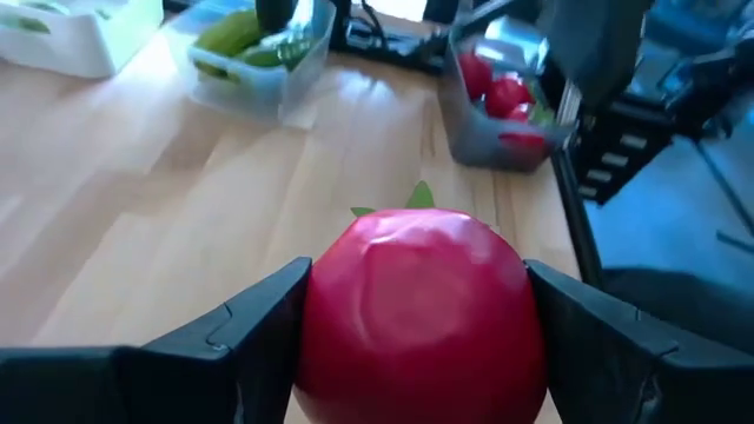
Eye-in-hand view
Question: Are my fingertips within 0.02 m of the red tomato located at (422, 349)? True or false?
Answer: False

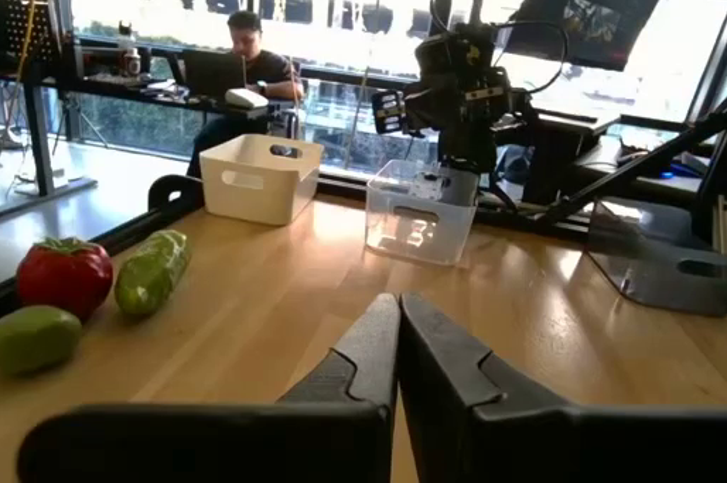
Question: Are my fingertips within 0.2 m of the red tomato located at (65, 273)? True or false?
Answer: False

